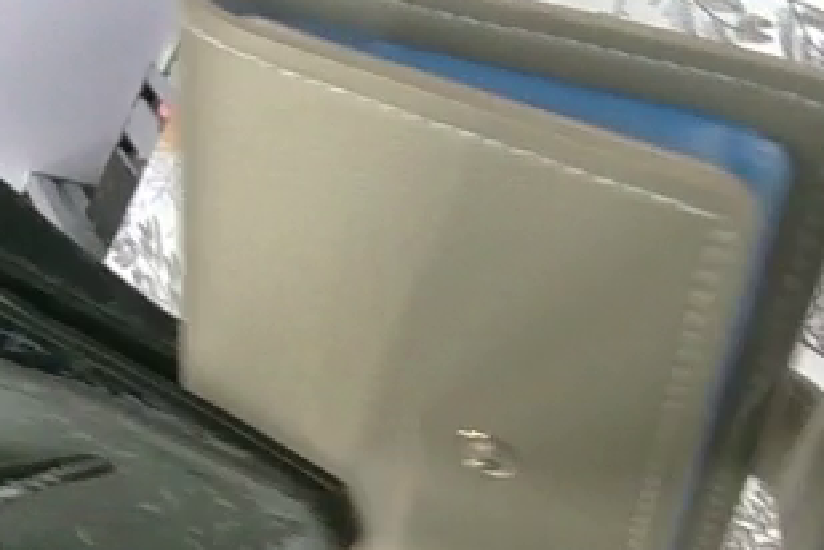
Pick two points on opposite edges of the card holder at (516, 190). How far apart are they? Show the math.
Physical size ≈ 8.0 cm
Opposite edges: (186, 330), (797, 335)
Apparent size = sqrt((797 - 186)^2 + (335 - 330)^2) = 611 px
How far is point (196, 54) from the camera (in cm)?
12.7
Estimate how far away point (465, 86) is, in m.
0.119
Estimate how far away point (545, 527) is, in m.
0.156
